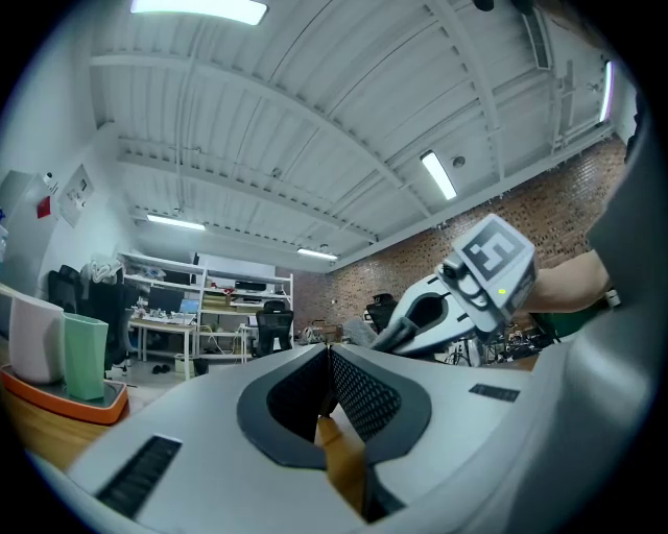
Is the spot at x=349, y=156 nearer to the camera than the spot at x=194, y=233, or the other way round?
the spot at x=349, y=156
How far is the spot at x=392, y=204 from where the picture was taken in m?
2.92m
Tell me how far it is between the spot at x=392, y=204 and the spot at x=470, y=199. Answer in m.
1.60m
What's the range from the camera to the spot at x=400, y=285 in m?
3.37m
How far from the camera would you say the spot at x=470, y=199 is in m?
2.40m
